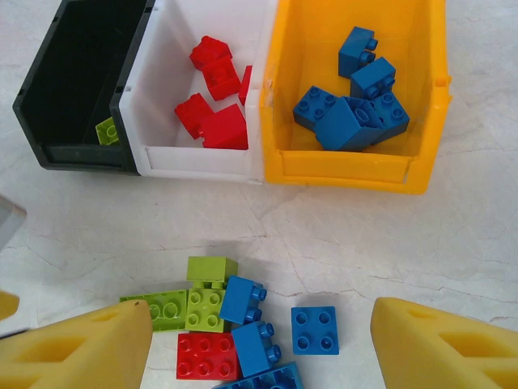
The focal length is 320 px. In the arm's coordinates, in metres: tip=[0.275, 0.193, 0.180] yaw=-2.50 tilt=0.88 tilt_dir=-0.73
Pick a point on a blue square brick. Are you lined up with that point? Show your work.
Blue square brick: pixel (314, 329)
Going straight down, the gripper lands at: (308, 322)
Gap right in the picture ≈ 0.004 m
Gap up in the picture ≈ -0.004 m
Picture right, in the arm's axes = (cos(yaw), sin(yaw)) = (cos(-2.50), sin(-2.50)) = (-0.801, -0.598)
Picture up, in the arm's axes = (-sin(yaw), cos(yaw)) = (0.598, -0.801)
Move = gap right · picture right + gap up · picture up = 0.004 · (-0.801, -0.598) + (-0.004) · (0.598, -0.801) = (-0.006, 0.001) m
Goal = tip + move = (0.275, 0.193) + (-0.006, 0.001) = (0.269, 0.194) m
Distance to move = √((-0.006)² + 0.001²) = 0.006 m
Lined up (within 0.02 m)? 0.006 < 0.02, so yes
